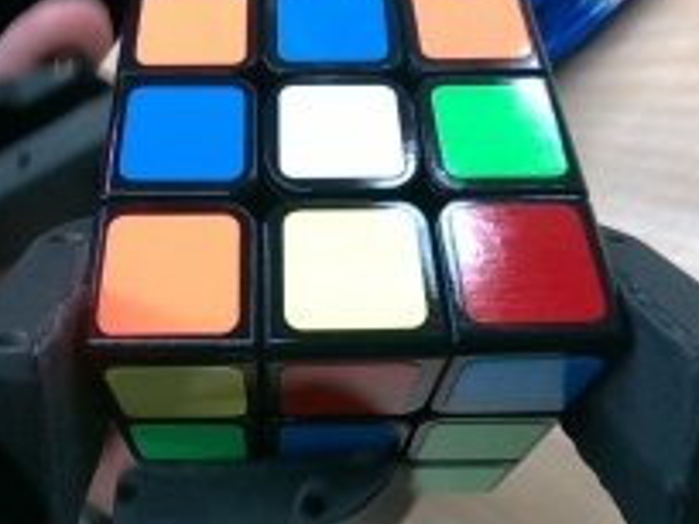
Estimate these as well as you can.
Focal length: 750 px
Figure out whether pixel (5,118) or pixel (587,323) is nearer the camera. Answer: pixel (587,323)
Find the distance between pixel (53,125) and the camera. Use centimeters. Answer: 14.7
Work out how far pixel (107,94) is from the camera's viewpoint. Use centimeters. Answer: 14.4
